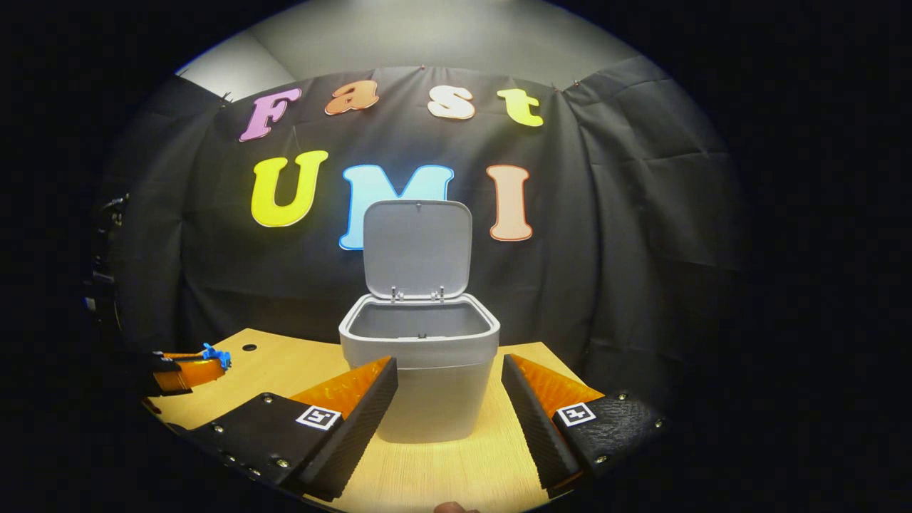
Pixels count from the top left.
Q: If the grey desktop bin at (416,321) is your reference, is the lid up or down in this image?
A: up
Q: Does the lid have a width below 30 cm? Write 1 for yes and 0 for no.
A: 1
